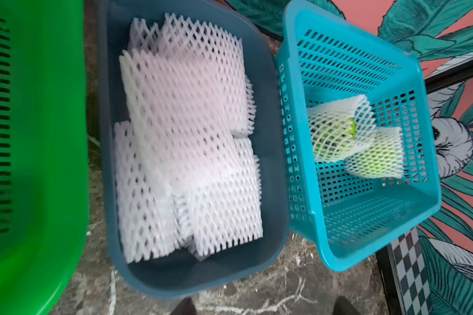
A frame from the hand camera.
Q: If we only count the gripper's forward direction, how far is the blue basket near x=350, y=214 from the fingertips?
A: Approx. 230 millimeters.
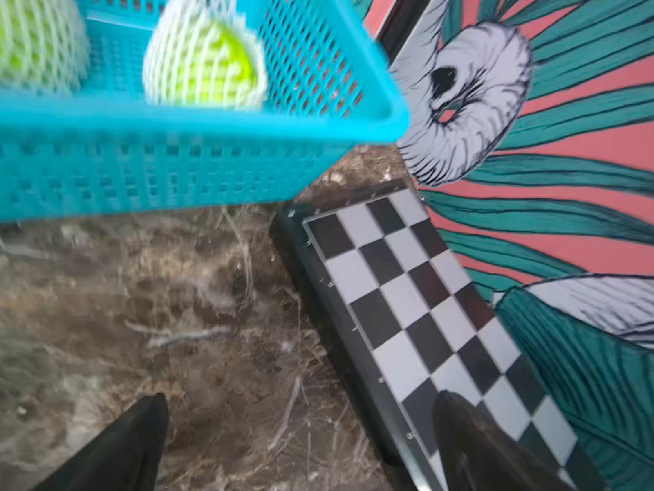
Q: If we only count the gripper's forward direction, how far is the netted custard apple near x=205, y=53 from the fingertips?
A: Approx. 150 millimeters.
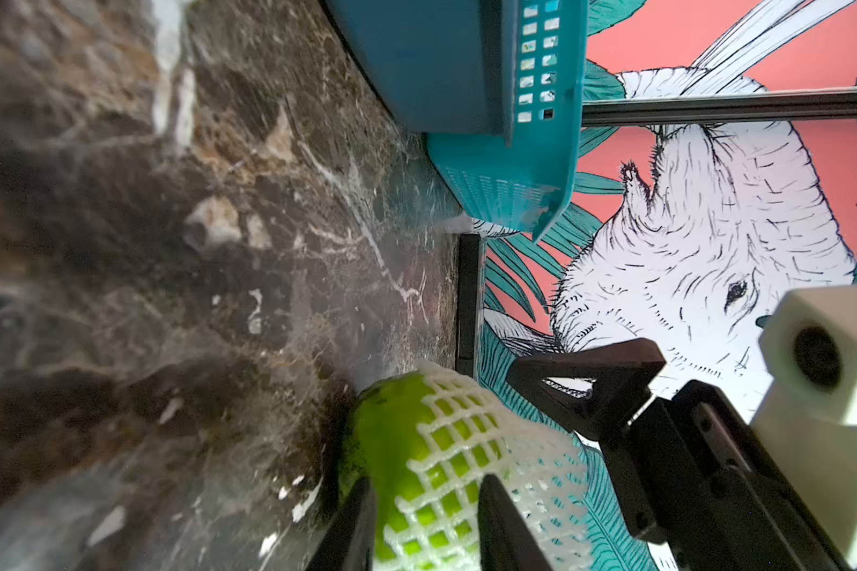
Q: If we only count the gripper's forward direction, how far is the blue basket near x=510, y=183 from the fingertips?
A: Approx. 211 millimeters.
